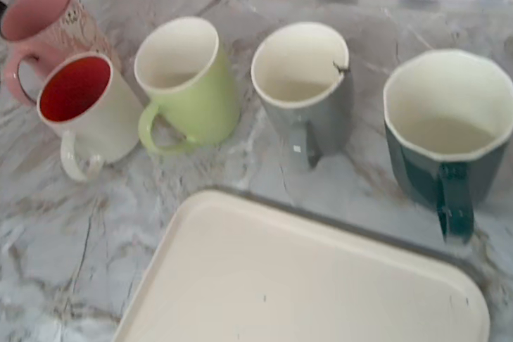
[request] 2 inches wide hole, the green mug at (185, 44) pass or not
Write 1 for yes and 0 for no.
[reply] 0
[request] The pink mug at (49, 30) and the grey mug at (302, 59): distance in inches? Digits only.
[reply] 10.2
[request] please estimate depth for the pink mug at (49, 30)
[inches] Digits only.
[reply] 18.8
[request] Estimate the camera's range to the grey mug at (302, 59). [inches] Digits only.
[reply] 16.3
